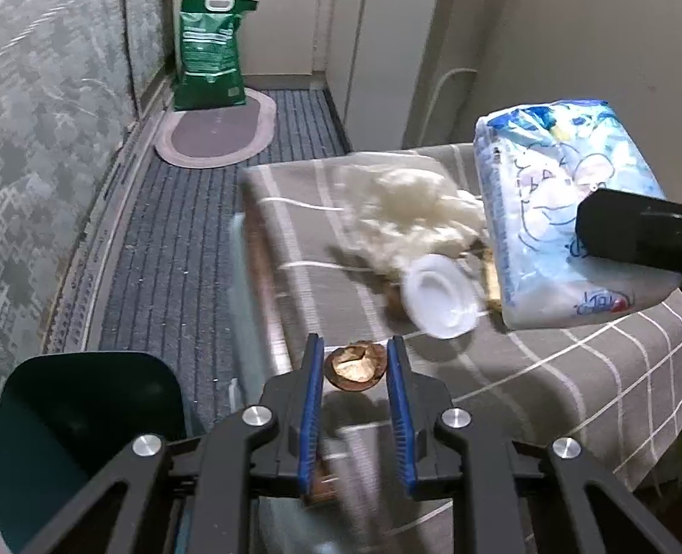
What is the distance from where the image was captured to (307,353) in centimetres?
11.2

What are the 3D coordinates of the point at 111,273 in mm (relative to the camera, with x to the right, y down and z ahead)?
(-486, 1, 673)

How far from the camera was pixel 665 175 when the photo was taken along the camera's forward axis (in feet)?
0.672

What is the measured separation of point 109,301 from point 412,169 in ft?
2.295

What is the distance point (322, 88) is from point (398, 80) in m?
0.866

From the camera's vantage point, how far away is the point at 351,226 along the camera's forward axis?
6.72 inches

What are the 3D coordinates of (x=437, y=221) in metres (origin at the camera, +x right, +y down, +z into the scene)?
(0.048, -0.027, 0.180)

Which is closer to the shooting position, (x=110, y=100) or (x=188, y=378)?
(x=188, y=378)

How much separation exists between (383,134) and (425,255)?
0.593 metres

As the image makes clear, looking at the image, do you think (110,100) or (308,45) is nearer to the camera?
(110,100)

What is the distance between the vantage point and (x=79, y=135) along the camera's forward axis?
21.06 inches

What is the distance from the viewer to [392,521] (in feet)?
0.332

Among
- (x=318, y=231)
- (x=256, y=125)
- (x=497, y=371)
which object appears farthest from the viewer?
(x=256, y=125)

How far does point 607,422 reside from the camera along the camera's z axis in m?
0.134

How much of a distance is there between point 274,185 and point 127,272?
25.94 inches

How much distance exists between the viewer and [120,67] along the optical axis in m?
0.676

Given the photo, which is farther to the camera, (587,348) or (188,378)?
(188,378)

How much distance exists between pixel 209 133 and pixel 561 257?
3.809 ft

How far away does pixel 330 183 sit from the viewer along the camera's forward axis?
20.7cm

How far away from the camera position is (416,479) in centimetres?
6.8

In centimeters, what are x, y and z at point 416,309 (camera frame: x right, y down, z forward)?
(3.3, 1.4, 15.9)

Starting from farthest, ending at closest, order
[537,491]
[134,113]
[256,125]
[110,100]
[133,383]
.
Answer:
[256,125] → [134,113] → [110,100] → [133,383] → [537,491]

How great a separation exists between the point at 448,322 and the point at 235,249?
0.431 feet
